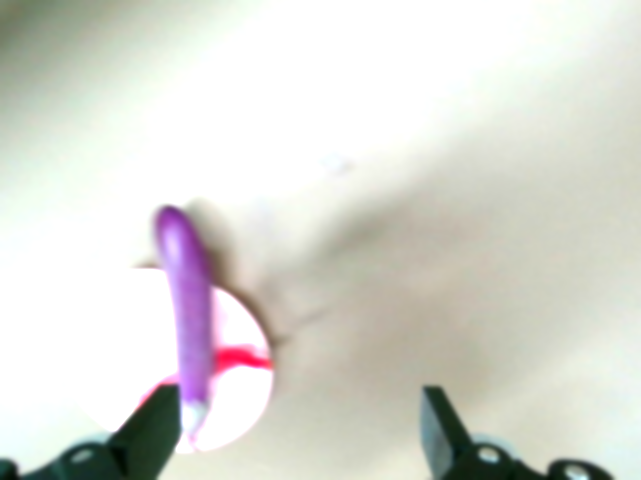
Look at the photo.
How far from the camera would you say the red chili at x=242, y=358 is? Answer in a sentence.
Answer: The camera depth at the red chili at x=242, y=358 is 39.7 cm.
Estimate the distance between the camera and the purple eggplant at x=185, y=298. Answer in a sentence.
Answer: Relative to the camera, the purple eggplant at x=185, y=298 sits at a depth of 34.4 cm.
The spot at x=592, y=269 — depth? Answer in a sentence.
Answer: The photo places the spot at x=592, y=269 at a depth of 37.9 cm.
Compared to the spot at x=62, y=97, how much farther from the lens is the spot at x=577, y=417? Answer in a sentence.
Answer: The depth gap between the spot at x=62, y=97 and the farther spot at x=577, y=417 is 6.0 cm.
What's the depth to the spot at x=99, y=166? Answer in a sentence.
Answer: The camera is separated from the spot at x=99, y=166 by 37.7 cm.
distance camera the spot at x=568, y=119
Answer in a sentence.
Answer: Relative to the camera, the spot at x=568, y=119 sits at a depth of 34.6 cm.
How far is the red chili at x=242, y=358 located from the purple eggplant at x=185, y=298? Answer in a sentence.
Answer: The actual distance between the red chili at x=242, y=358 and the purple eggplant at x=185, y=298 is close to 9.3 cm.
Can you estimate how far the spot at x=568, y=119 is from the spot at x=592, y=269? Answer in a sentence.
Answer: The segment joining the spot at x=592, y=269 and the spot at x=568, y=119 has a length of 14.4 cm.
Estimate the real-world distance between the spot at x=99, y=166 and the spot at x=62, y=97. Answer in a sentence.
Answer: A string stretched from the spot at x=99, y=166 to the spot at x=62, y=97 would measure 6.5 cm.
